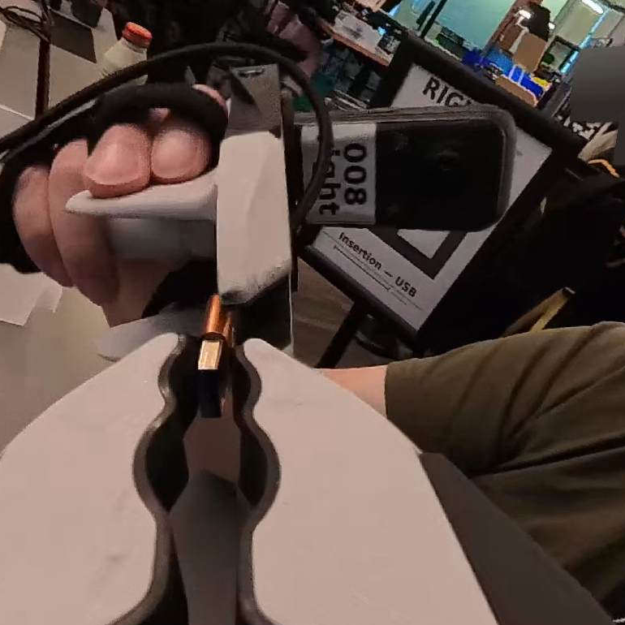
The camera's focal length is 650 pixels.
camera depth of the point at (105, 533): 7.6 cm.
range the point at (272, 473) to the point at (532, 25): 611.6 cm.
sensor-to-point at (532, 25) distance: 559.1 cm.
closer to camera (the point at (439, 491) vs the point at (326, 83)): The point at (439, 491).
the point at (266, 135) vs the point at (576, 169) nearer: The point at (266, 135).
